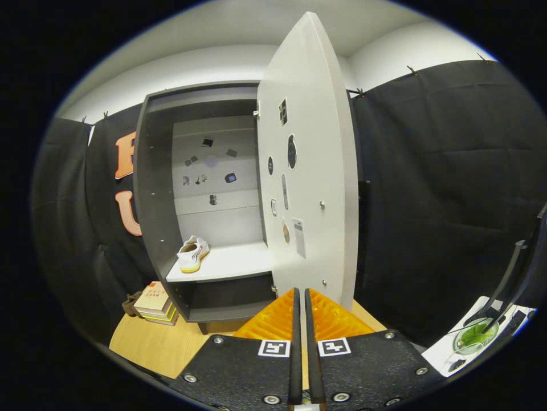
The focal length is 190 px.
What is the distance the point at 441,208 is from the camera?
563 millimetres

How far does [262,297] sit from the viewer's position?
58.0cm

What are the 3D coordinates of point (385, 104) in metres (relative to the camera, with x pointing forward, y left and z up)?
(0.763, -0.600, 0.668)

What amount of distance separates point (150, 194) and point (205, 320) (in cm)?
46.4

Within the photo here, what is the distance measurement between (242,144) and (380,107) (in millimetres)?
815

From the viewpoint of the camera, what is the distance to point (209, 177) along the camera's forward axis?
2.312 feet

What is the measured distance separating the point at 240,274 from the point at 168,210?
359mm

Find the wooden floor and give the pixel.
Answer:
[156, 347]

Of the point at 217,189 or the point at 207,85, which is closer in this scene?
the point at 207,85

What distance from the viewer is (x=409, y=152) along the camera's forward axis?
2.289ft

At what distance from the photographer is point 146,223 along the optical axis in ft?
1.318

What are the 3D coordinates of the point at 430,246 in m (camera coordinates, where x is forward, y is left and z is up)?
(0.616, -0.717, -0.215)

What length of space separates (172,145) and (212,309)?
72.0cm

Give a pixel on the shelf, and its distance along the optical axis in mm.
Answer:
[229,264], 527 mm

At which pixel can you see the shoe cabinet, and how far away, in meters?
(156, 189), 0.493 meters

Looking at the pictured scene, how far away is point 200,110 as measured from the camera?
52.5cm

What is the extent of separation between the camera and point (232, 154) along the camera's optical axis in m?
0.720

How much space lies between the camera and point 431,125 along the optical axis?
0.541 m

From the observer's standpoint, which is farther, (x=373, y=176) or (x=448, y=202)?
(x=373, y=176)
